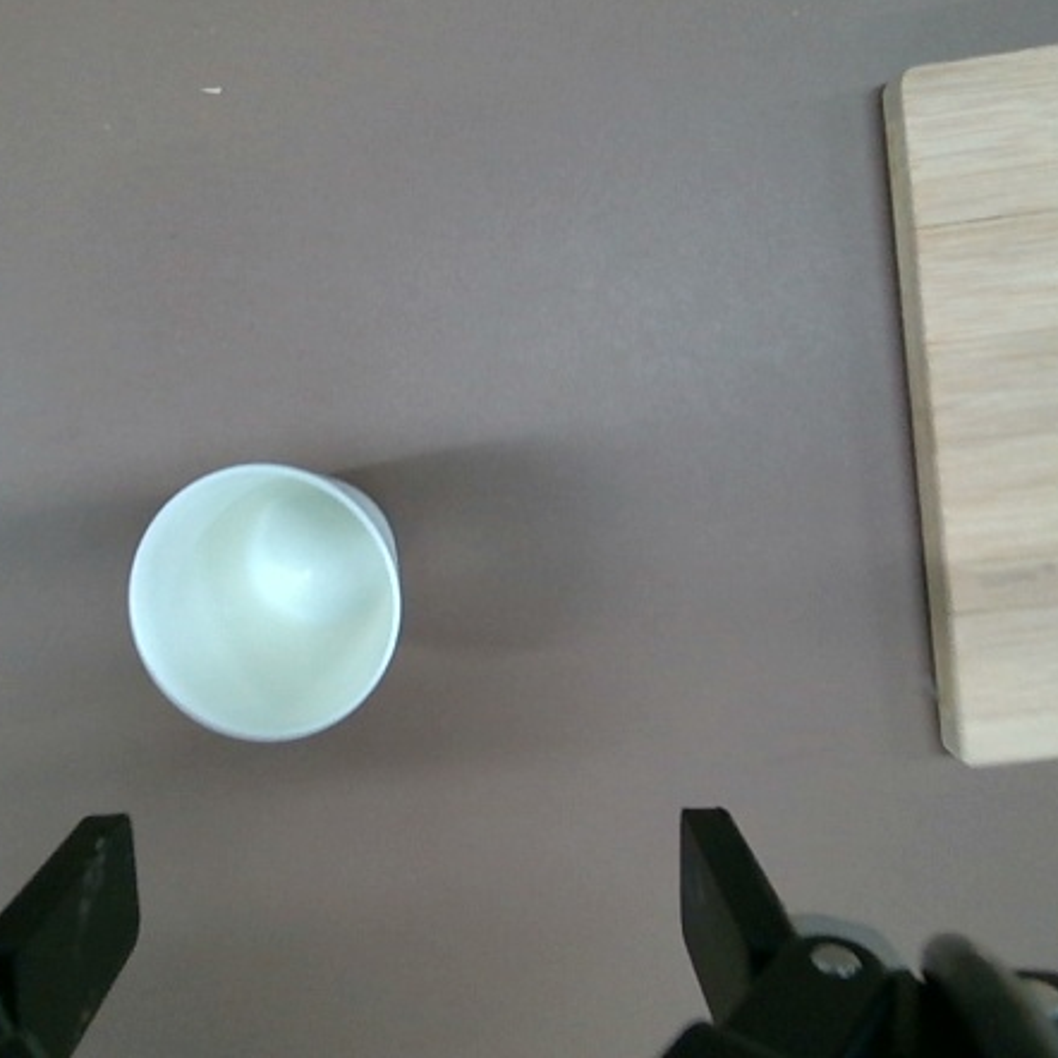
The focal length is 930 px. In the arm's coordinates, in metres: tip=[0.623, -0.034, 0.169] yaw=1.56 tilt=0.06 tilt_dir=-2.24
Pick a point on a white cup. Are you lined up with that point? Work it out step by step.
White cup: pixel (262, 592)
Going straight down, the gripper lands at: (455, 614)
Error right in the image ≈ -0.069 m
Error up in the image ≈ 0.009 m
Image right, in the arm's axes = (cos(yaw), sin(yaw)) = (cos(1.56), sin(1.56)) = (0.011, 1.000)
Image up, in the arm's axes = (-sin(yaw), cos(yaw)) = (-1.000, 0.011)
Move = error right · image right + error up · image up = -0.069 · (0.011, 1.000) + 0.009 · (-1.000, 0.011) = (-0.010, -0.069) m
Goal = tip + move = (0.623, -0.034) + (-0.010, -0.069) = (0.613, -0.103) m
Distance to move = √((-0.010)² + (-0.069)²) = 0.070 m
Lined up (within 0.02 m)? 0.070 ≥ 0.02, so no
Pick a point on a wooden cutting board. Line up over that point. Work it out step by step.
Wooden cutting board: pixel (1023, 154)
Going straight down, the gripper lands at: (455, 614)
Error right in the image ≈ 0.189 m
Error up in the image ≈ 0.154 m
Image right, in the arm's axes = (cos(yaw), sin(yaw)) = (cos(1.56), sin(1.56)) = (0.011, 1.000)
Image up, in the arm's axes = (-sin(yaw), cos(yaw)) = (-1.000, 0.011)
Move = error right · image right + error up · image up = 0.189 · (0.011, 1.000) + 0.154 · (-1.000, 0.011) = (-0.152, 0.191) m
Goal = tip + move = (0.623, -0.034) + (-0.152, 0.191) = (0.471, 0.157) m
Distance to move = √((-0.152)² + 0.191²) = 0.244 m
Lined up before moving (within 0.02 m)? 0.244 ≥ 0.02, so no
